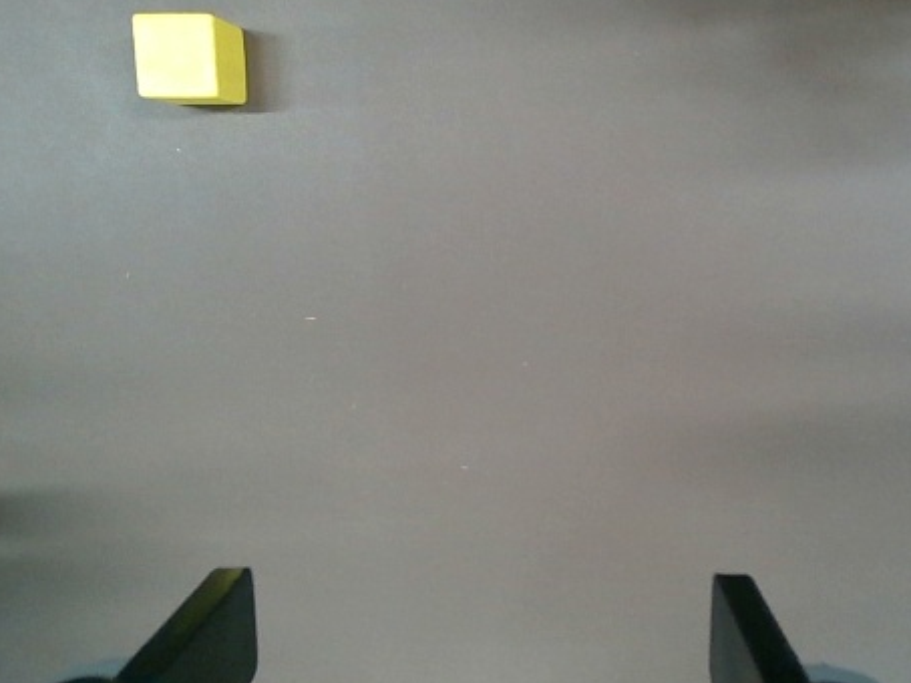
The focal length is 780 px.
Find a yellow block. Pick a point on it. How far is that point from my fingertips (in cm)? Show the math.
Where the fingertips would meet: pixel (490, 593), depth: about 16.4 cm
Yellow block: pixel (190, 55), depth: about 46.6 cm
Forward = object depth - fingertip depth = 46.6 - 16.4 = 30.2 cm
Right of the fingertips: about -20.1 cm
Down from the fingertips: about -21.4 cm
Straight-line distance = sqrt(forward^2 + right^2 + down^2) = sqrt(30.2^2 + (-20.1)^2 + (-21.4)^2) = 42.1 cm
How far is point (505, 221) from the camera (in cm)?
53.2
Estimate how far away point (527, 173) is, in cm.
52.6
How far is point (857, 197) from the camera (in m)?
0.527
